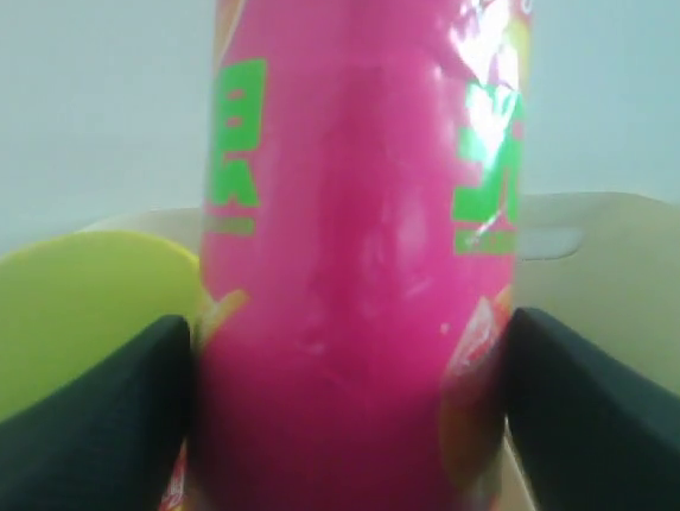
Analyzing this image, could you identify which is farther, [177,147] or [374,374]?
[177,147]

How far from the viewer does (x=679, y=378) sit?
0.344 m

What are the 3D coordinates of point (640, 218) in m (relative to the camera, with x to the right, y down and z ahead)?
(0.179, -0.022, 0.348)

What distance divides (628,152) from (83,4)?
0.288 metres

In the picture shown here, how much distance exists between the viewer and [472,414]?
0.316 feet

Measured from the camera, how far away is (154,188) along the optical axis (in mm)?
297

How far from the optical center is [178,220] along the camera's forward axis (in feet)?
0.988

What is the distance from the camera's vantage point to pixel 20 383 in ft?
0.442

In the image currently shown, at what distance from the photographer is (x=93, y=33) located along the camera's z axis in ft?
0.781

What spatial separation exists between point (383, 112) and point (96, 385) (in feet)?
0.188

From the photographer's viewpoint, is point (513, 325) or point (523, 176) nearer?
point (513, 325)

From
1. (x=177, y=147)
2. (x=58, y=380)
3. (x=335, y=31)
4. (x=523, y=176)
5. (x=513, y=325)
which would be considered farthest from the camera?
(x=523, y=176)

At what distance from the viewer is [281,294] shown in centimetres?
8.7

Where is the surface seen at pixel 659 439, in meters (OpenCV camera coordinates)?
(0.037, 0.021, 0.070)

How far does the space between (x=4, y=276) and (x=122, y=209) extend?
151mm

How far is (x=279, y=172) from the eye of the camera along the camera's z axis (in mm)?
86

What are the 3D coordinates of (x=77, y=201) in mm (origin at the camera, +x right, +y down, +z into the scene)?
(-132, -27, 296)

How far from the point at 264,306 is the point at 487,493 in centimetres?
5.0

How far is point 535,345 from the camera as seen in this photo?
0.098 metres

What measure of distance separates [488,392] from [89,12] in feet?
0.716

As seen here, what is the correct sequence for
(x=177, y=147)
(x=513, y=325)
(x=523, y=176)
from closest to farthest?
(x=513, y=325), (x=177, y=147), (x=523, y=176)
